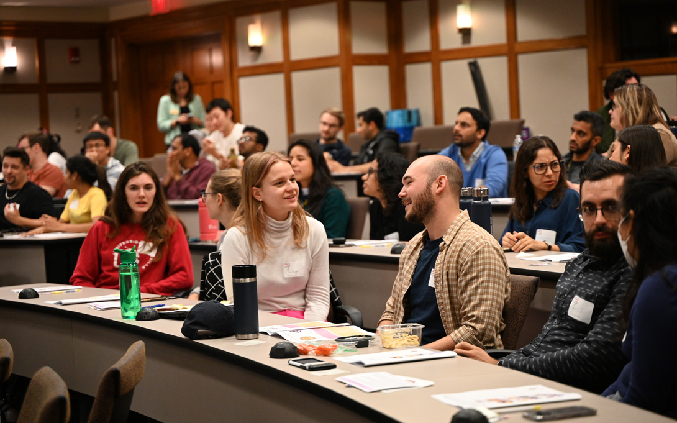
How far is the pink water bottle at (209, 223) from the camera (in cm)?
481.6
